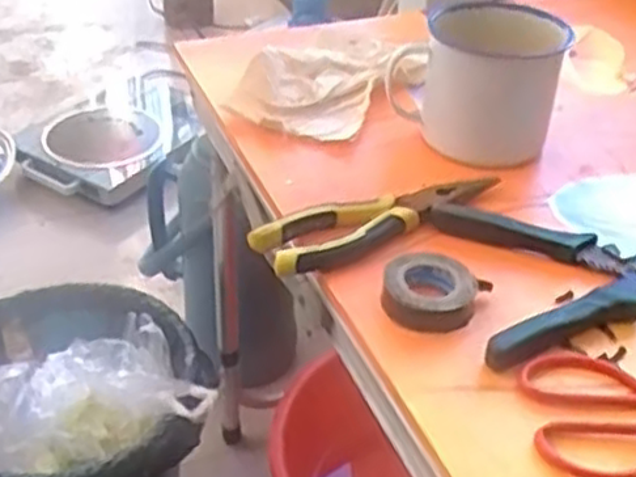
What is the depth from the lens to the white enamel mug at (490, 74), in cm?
67.4
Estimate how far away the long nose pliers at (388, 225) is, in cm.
57.7
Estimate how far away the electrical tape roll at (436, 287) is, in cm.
51.6
